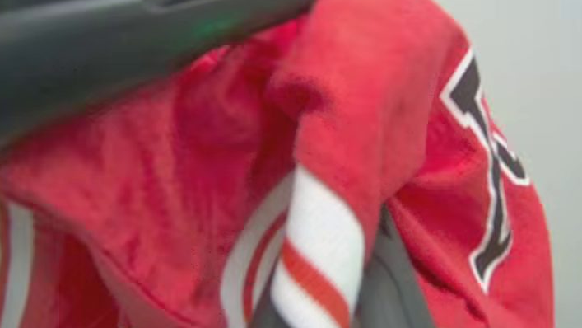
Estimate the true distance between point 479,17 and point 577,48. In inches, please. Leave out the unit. 5.4
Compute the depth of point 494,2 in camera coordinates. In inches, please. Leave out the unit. 20.7
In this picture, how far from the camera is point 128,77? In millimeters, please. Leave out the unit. 76
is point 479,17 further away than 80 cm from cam no
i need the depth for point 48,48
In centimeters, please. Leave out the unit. 7.0
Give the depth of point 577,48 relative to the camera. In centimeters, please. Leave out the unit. 47.5
